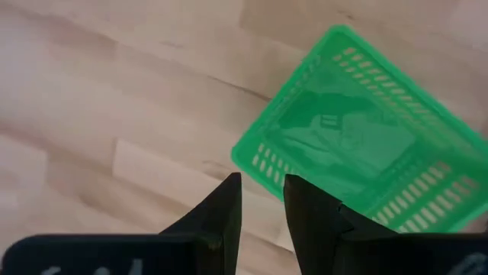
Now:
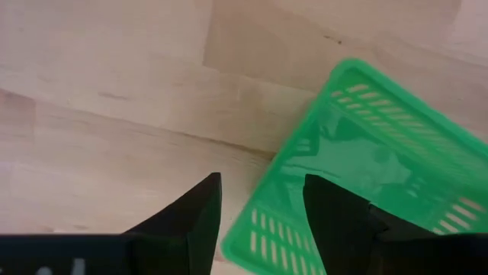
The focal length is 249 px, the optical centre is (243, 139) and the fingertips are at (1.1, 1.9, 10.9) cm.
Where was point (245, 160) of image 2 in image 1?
[260, 106]
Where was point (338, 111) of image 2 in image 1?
[338, 73]
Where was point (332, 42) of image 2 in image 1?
[343, 16]
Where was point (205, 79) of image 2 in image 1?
[239, 38]
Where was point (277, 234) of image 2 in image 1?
[276, 164]
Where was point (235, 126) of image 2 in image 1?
[255, 77]
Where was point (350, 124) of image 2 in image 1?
[348, 86]
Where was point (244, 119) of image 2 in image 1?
[262, 72]
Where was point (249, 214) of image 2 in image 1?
[257, 145]
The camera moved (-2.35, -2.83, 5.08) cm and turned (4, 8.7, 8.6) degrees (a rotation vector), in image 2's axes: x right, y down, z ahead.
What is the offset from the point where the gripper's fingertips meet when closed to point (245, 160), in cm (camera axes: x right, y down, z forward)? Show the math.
In image 1: (260, 106)
Lens distortion: small
Corrected for the turn = (260, 106) rotated by (-4, -8.7, -8.6) degrees = (218, 124)
Parallax in y = 124 - 160 = -36 px
Pixels from centre = 124 - 139 = -15 px
Depth = (focal length · move down - pixels from centre · move ahead) / parallax = (249 · (-2.83) - (-15) · 5.08) / (-36) = (-704.67 - (-76.2)) / (-36) = -628.47 / (-36) = 17.5 cm
Right of the camera = (x - centre x) · depth / focal length = (245 - 243) · 17.5 / 249 = 0.1 cm
Down from the camera = (y - centre y) · depth / focal length = (160 - 139) · 17.5 / 249 = 1.5 cm
Offset = (right, down, depth) - fingertips = (0.1, 1.5, 17.5) - (1.1, 1.9, 10.9) = (-1.0, -0.4, 6.6) cm
Between the fingers? no
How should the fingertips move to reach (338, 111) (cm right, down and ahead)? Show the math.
In image 1: (338, 73)
Lens distortion: small
Corrected for the turn = (338, 73) rotated by (-4, -8.7, -8.6) degrees = (287, 84)
Parallax in x = 287 - 338 = -51 px
Pixels from centre = 287 - 243 = 44 px
Depth = (focal length · move right - pixels from centre · move ahead) / parallax = (249 · (-2.35) - 44 · 5.08) / (-51) = (-585.15 - 223.52) / (-51) = -808.67 / (-51) = 15.9 cm
Right of the camera = (x - centre x) · depth / focal length = (338 - 243) · 15.9 / 249 = 6.1 cm
Down from the camera = (y - centre y) · depth / focal length = (111 - 139) · 15.9 / 249 = -1.8 cm
Offset = (right, down, depth) - fingertips = (6.1, -1.8, 15.9) - (1.1, 1.9, 10.9) = (5.0, -3.7, 5.0) cm
Between the fingers? no
